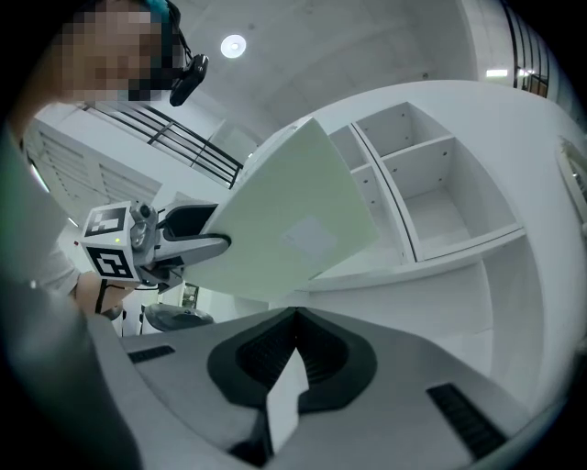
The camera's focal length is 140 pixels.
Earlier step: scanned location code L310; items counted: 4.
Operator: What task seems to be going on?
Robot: Someone is using hand-held grippers to move a flat, pale green item by a white shelf unit.
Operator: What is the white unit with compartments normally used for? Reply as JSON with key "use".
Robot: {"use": "storing things"}
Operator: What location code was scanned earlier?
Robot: L310
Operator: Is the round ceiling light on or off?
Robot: on
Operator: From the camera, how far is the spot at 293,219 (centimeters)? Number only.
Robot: 18.1
